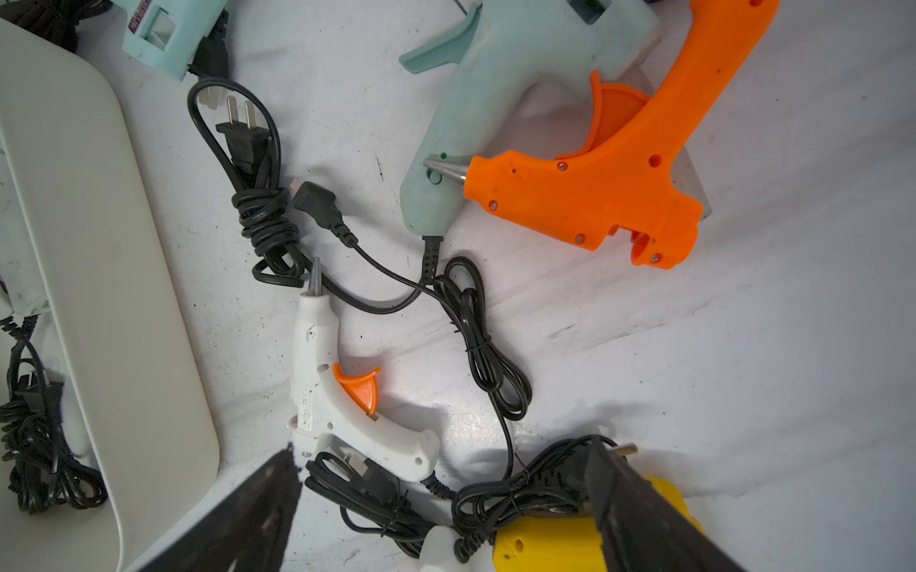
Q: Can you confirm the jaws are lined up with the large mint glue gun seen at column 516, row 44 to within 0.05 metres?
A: No.
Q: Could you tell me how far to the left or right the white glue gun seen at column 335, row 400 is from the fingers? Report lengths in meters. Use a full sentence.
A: The off-center distance of the white glue gun seen at column 335, row 400 from the gripper centerline is 0.07 metres to the left.
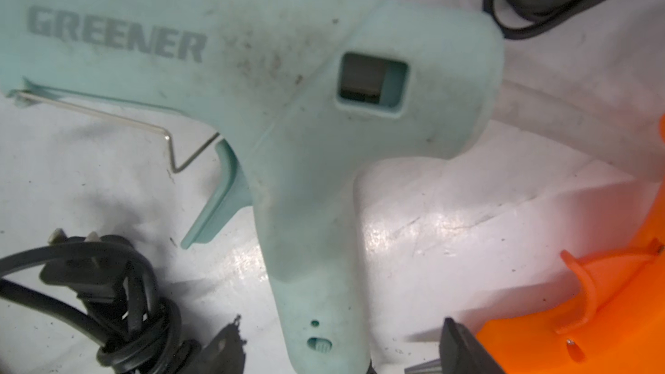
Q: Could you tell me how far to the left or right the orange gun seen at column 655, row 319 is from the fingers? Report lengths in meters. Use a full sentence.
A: The off-center distance of the orange gun seen at column 655, row 319 from the gripper centerline is 0.10 metres to the right.
